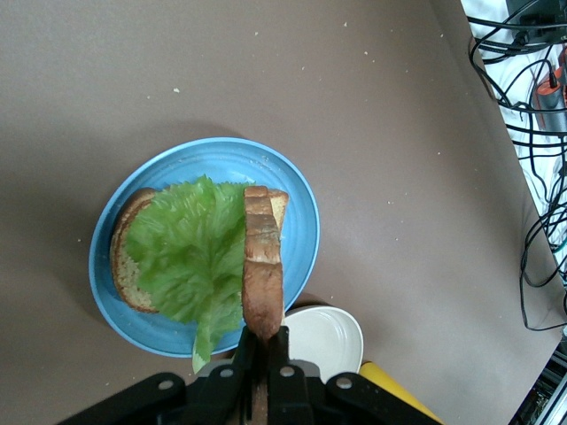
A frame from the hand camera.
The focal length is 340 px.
How far apart are the spot at pixel <275, 220> and the top bread slice @ <263, 266> in real space, point to point?
[A] 31 millimetres [B] 59 millimetres
A
Check which of the spot at pixel <205, 185> and the top bread slice @ <263, 266> is farther from the camera.
[A] the top bread slice @ <263, 266> [B] the spot at pixel <205, 185>
B
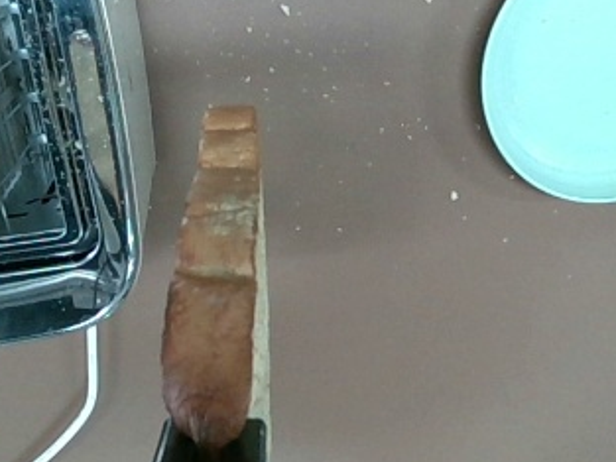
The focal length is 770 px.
How far apart are the spot at pixel <14, 61> and the toaster @ <119, 65> in real space, point to point?
[A] 47 millimetres [B] 192 millimetres [C] 388 millimetres [D] 95 millimetres
A
Check which of the spot at pixel <14, 61> and the spot at pixel <607, 392> is farther from the camera.
[A] the spot at pixel <607, 392> [B] the spot at pixel <14, 61>
A
